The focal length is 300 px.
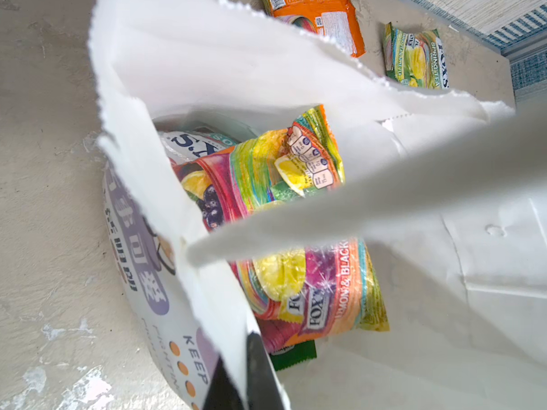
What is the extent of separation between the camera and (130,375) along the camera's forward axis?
289 mm

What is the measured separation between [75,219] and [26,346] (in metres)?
0.10

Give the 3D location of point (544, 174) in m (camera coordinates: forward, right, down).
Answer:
(0.079, 0.064, -0.007)

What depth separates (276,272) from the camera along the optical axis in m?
0.17

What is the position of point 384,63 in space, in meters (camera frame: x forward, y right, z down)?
(0.530, 0.189, -0.232)

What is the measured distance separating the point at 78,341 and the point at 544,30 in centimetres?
103.6

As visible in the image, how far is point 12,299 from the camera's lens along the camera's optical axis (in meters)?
0.24

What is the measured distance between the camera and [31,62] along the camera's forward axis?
26.0cm

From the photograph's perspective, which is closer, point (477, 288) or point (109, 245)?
point (477, 288)

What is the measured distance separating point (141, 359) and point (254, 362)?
0.27 m

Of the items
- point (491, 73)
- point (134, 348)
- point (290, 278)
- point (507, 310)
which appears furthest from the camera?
point (491, 73)

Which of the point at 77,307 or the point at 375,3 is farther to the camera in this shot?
the point at 375,3

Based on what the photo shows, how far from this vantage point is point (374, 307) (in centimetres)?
20.0

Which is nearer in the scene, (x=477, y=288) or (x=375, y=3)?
(x=477, y=288)

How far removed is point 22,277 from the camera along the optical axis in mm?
249

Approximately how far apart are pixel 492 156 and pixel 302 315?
0.418 feet

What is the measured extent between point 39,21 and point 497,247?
420mm

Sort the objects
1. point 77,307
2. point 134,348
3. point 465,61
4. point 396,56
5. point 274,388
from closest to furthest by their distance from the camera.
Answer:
1. point 274,388
2. point 77,307
3. point 134,348
4. point 396,56
5. point 465,61

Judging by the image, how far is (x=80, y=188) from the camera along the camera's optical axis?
0.904ft

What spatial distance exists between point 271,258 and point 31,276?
0.757 feet

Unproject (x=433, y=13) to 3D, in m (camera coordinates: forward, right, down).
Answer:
(0.638, 0.329, -0.376)

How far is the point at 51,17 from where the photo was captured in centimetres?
27.1

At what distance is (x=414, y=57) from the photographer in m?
0.52
